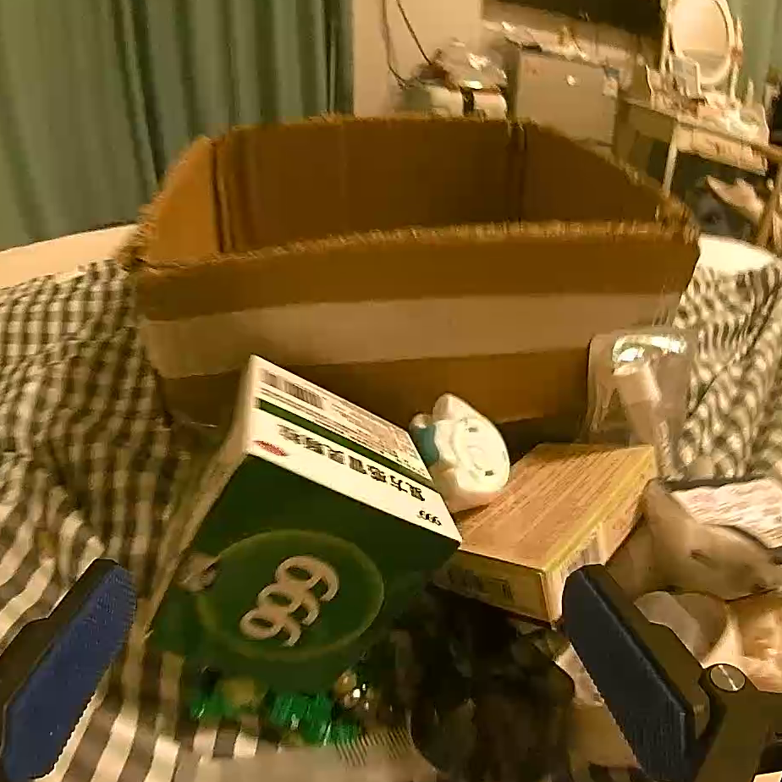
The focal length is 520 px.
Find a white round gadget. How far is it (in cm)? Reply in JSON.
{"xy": [465, 452], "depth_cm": 21.3}
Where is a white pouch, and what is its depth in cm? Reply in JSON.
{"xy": [740, 537], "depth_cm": 16.3}
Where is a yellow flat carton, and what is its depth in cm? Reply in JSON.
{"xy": [553, 524], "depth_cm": 19.8}
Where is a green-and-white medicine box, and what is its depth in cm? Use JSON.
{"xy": [316, 514], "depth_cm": 13.5}
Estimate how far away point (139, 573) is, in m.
0.24
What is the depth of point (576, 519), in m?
0.20
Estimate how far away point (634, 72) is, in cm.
152.9
